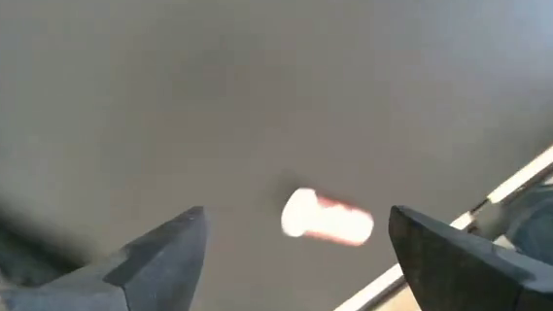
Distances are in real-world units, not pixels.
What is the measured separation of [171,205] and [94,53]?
0.097 m

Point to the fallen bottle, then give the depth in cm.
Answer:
[328, 219], 22.8 cm

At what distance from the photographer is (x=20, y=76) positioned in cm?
15.1

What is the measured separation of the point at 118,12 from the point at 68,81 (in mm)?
43

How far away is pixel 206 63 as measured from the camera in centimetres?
17.5

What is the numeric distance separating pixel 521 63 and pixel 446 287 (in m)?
0.239

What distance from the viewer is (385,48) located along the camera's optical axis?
202 millimetres

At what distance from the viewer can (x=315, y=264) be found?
259 mm

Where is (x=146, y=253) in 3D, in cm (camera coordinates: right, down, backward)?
(-2.9, 2.2, -6.8)

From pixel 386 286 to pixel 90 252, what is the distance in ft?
0.834

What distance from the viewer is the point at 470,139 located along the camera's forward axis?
0.255 m

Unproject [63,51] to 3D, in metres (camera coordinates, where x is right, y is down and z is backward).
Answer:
(-0.105, -0.051, -0.152)

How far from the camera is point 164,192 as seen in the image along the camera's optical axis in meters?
0.195

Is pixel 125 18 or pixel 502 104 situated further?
pixel 502 104

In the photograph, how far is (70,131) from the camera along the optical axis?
0.166m

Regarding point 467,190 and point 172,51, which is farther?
point 467,190

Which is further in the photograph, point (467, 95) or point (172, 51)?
point (467, 95)

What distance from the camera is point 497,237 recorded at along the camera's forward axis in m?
0.304
